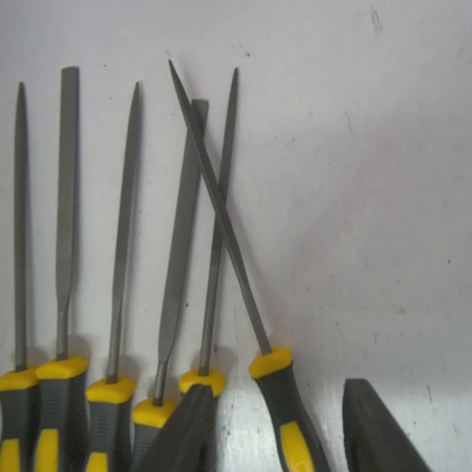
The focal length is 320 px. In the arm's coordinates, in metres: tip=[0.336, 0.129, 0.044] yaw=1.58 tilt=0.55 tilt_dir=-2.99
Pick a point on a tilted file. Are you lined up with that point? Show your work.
Tilted file: at (292, 406)
Where the gripper would land: (273, 356)
Offset right in the image ≈ 0.007 m
Offset up in the image ≈ -0.017 m
Image right, in the arm's axes = (cos(yaw), sin(yaw)) = (cos(1.58), sin(1.58)) = (-0.009, 1.000)
Image up, in the arm's axes = (-sin(yaw), cos(yaw)) = (-1.000, -0.009)
Move = offset right · image right + offset up · image up = 0.007 · (-0.009, 1.000) + (-0.017) · (-1.000, -0.009) = (0.017, 0.007) m
Goal = tip + move = (0.336, 0.129) + (0.017, 0.007) = (0.353, 0.136) m
Length of the move = √(0.017² + 0.007²) = 0.018 m
Lined up (within 0.02 m)? 0.018 < 0.02, so yes
